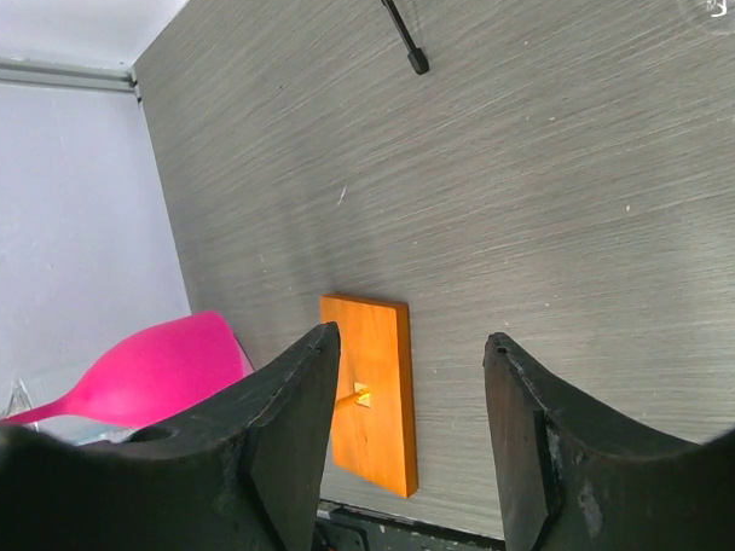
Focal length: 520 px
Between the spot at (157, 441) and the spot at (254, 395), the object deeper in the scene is the spot at (254, 395).
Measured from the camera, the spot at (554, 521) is 6.7 centimeters away.
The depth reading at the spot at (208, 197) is 79.2 centimeters.
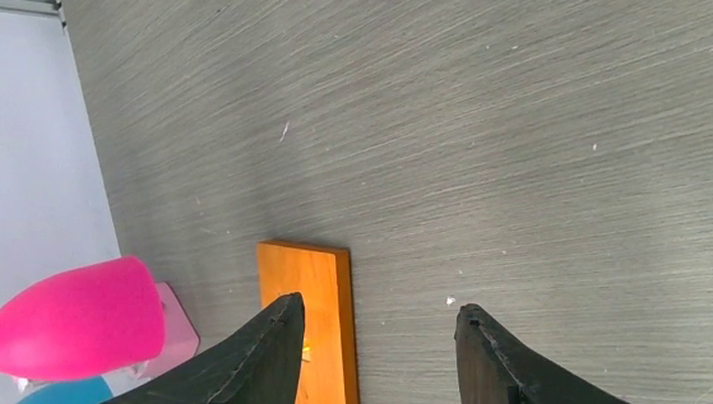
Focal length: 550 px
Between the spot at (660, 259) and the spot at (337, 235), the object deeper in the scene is the spot at (337, 235).
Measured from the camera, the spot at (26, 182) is 86.5 centimeters away.
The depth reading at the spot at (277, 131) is 57.6 centimeters.
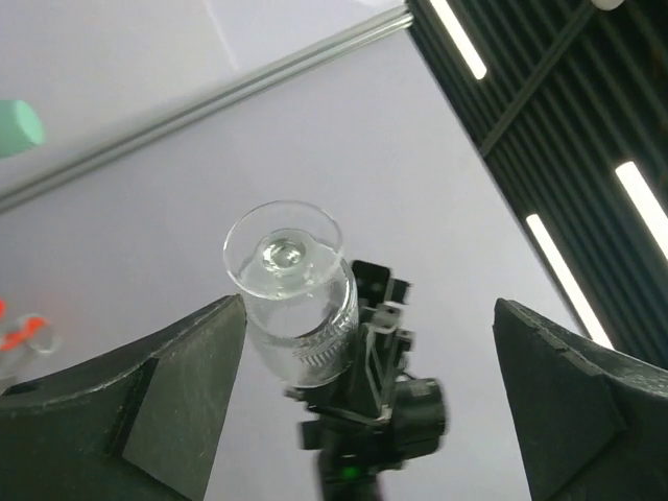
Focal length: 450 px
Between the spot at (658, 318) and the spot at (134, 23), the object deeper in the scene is the spot at (658, 318).
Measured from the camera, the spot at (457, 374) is 81.4 centimeters away.
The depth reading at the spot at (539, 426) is 10.5 centimeters.
